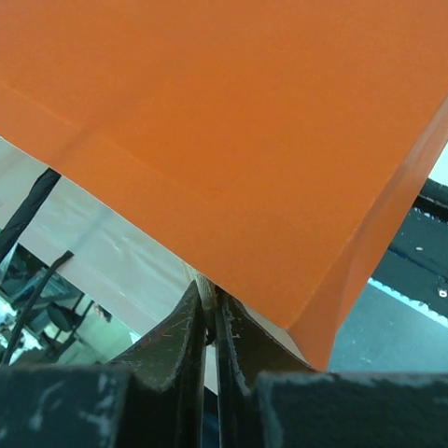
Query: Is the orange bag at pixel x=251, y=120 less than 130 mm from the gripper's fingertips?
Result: Yep.
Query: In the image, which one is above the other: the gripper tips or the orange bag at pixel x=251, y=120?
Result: The orange bag at pixel x=251, y=120.
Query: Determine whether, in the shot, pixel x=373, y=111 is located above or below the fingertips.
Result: Above.
